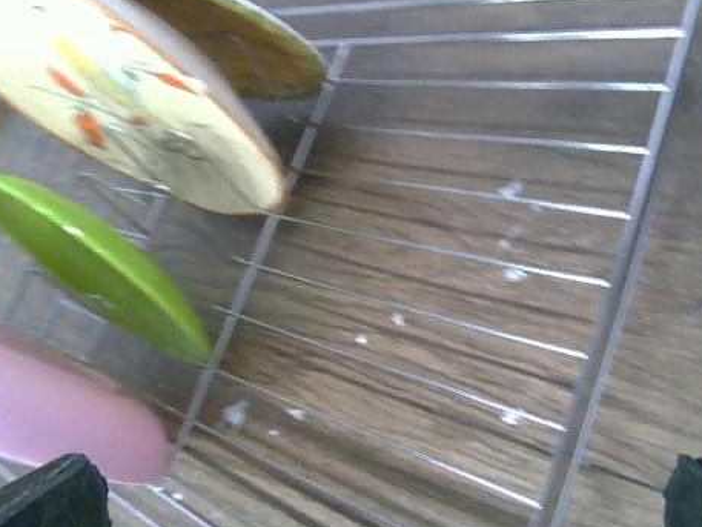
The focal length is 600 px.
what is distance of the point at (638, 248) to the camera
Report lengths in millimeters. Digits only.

256

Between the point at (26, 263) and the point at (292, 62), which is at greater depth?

point at (26, 263)

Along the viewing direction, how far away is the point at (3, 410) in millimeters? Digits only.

215

